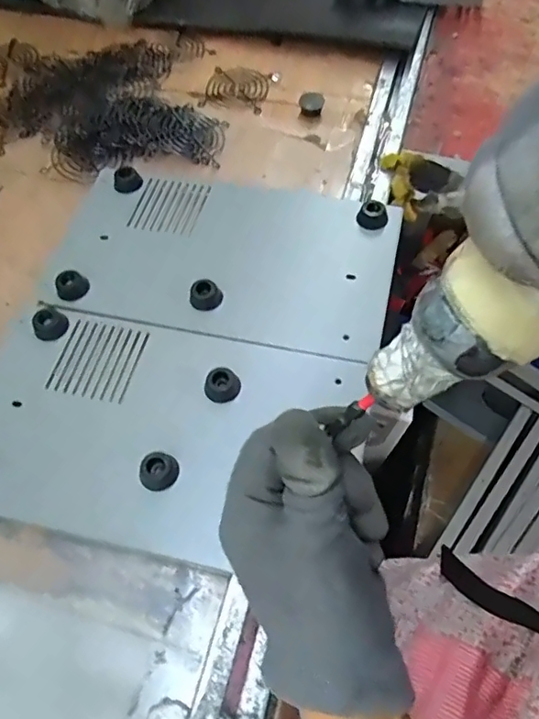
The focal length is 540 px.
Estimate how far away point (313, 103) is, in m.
0.530
